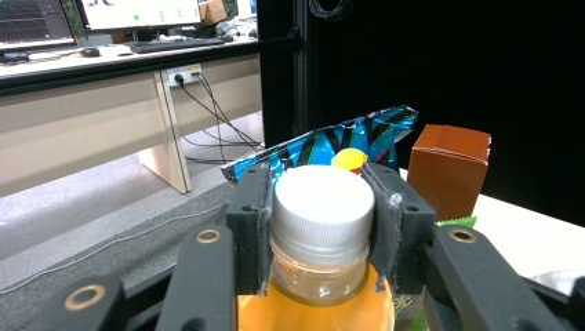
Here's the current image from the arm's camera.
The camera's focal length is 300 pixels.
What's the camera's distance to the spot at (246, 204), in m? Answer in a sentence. From the lens, the spot at (246, 204) is about 0.075 m away.
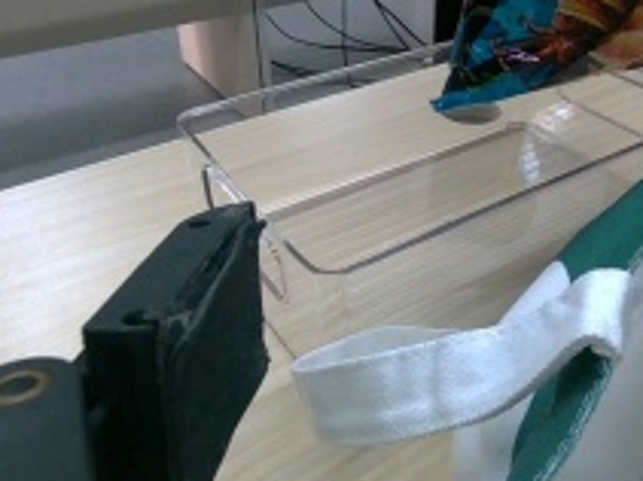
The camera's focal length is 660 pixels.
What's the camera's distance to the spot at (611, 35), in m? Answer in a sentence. From the lens, the spot at (611, 35) is about 0.240 m away.
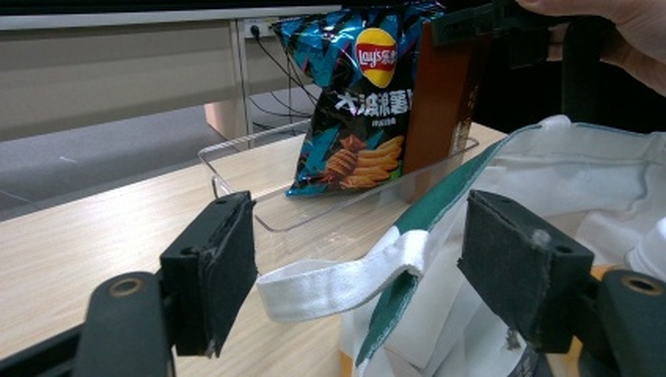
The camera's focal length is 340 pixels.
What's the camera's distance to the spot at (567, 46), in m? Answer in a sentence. From the lens, the spot at (567, 46) is about 0.265 m away.
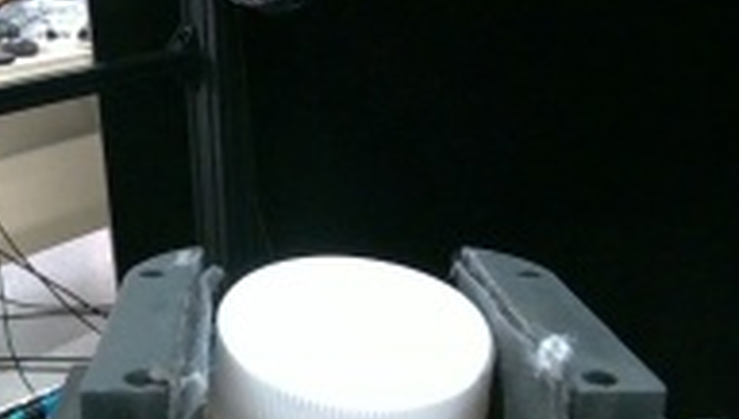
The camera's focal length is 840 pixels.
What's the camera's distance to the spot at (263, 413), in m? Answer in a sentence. From the lens, the spot at (263, 413) is about 0.070 m away.
